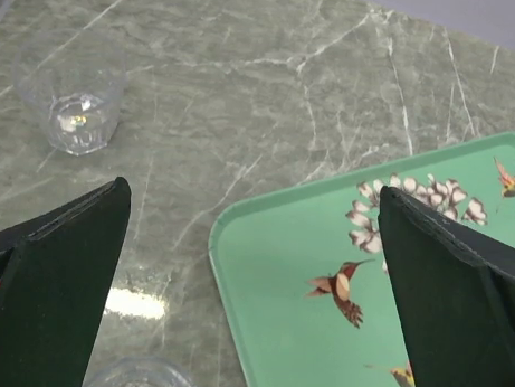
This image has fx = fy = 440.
Input: Along the gripper's forward direction, how far do the fingertips have left to the mint-green hummingbird-print tray at (312, 315) in inches?
Output: 1.9
Input: My fingers vs the mint-green hummingbird-print tray at (312, 315): how far apart, left to right in inches? Use signs: + is right.
Output: 1.7
